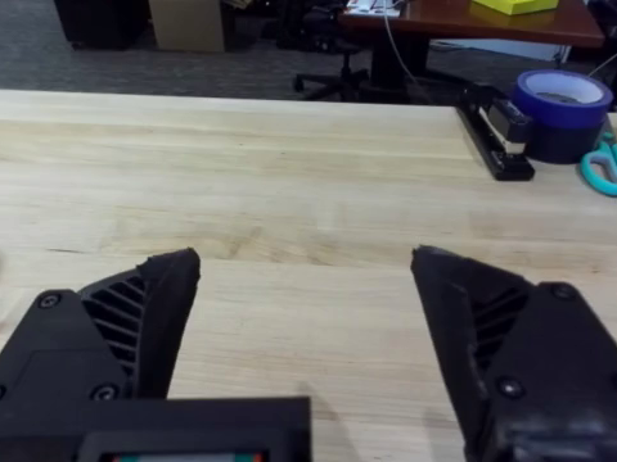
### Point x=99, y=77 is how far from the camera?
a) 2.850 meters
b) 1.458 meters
a) 2.850 meters

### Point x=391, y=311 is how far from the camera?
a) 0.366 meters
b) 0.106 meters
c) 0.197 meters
a) 0.366 meters

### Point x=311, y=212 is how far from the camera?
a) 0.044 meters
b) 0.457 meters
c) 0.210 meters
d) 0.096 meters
b) 0.457 meters

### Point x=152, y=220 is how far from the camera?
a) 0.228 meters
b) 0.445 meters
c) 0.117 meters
b) 0.445 meters

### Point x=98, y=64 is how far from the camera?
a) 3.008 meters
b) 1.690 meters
a) 3.008 meters

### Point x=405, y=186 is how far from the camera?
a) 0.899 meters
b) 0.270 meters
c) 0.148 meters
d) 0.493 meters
d) 0.493 meters

